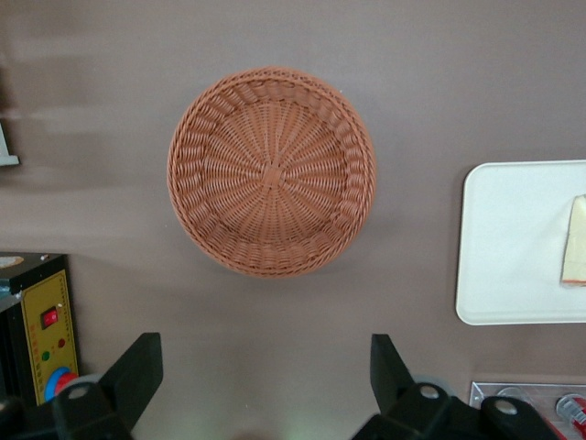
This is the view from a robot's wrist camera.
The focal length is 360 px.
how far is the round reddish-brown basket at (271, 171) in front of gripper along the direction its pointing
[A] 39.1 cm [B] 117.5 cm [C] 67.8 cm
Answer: [A] 39.1 cm
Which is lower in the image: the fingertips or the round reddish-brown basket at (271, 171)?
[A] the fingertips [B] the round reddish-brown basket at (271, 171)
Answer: [A] the fingertips
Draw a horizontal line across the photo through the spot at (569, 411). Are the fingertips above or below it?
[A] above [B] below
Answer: [A] above
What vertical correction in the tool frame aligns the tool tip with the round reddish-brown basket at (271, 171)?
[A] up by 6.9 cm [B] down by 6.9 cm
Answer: [A] up by 6.9 cm
